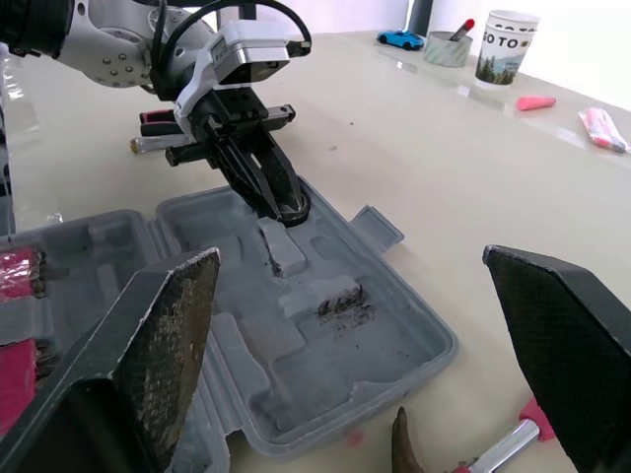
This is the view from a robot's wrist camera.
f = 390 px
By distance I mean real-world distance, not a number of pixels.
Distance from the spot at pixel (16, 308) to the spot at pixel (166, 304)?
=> Roughly 19.2 centimeters.
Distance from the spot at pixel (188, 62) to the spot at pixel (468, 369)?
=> Roughly 28.3 centimeters.
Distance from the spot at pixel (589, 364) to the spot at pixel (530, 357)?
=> Roughly 1.8 centimeters.
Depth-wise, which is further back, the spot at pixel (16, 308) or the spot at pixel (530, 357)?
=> The spot at pixel (16, 308).
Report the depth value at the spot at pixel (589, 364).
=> Roughly 6.4 centimeters.
